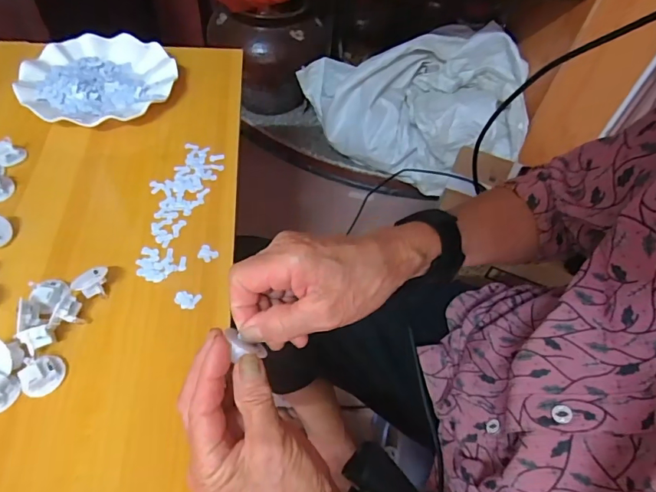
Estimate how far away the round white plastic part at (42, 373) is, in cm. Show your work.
Endpoints: (16, 373), (66, 373)
True span ≈ 3.9 cm
Span in the image = 66 - 16 = 50 px
Focal length ≈ 450 px
Depth = focal length * true span / span in the image = 450 * 3.9 / 50 = 35.1 cm
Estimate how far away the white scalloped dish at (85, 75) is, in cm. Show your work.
Endpoints: (15, 81), (175, 81)
True span ≈ 20.4 cm
Span in the image = 175 - 15 = 160 px
Depth = focal length * true span / span in the image = 450 * 20.4 / 160 = 57.4 cm
